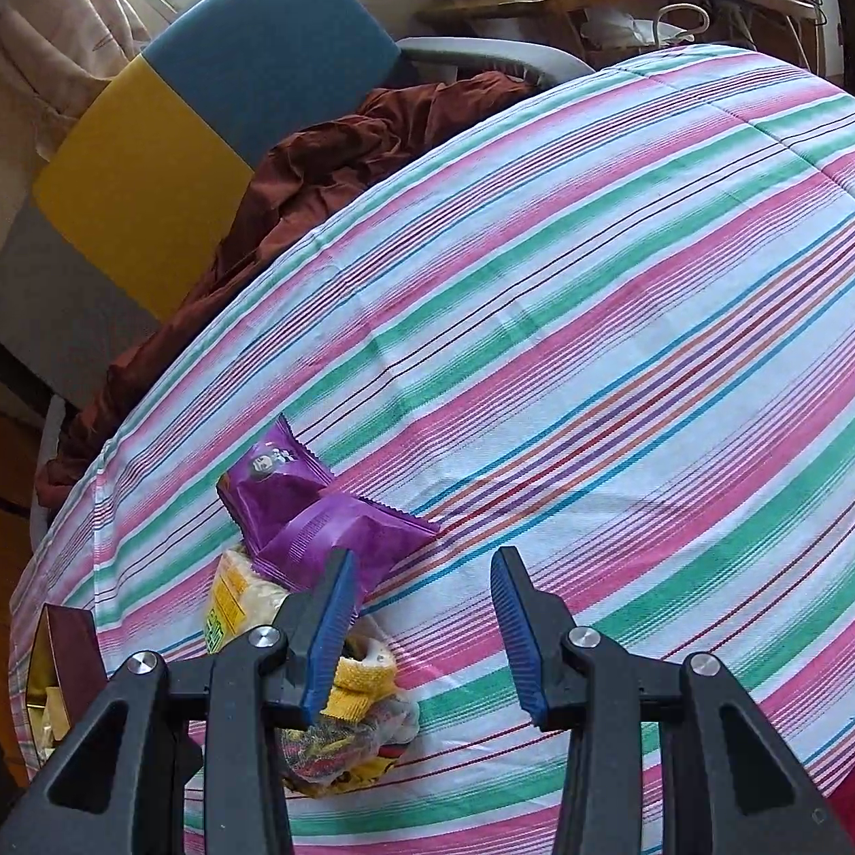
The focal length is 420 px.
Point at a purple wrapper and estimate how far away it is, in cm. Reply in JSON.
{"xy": [381, 534], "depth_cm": 16.4}
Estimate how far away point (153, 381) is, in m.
0.363
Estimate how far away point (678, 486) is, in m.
0.137
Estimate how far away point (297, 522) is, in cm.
16.3
